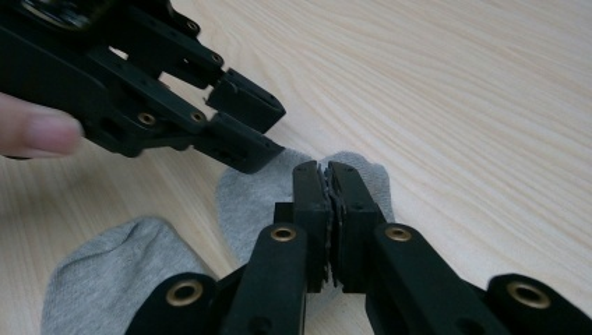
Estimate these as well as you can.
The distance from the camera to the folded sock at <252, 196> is 18.5 cm.
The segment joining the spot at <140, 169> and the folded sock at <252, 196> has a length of 8.4 cm.
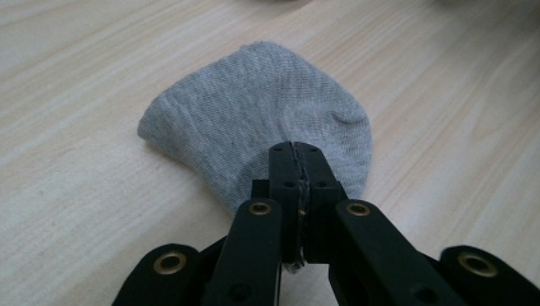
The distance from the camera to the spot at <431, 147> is 13.6 cm.
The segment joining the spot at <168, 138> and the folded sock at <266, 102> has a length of 3.5 cm.
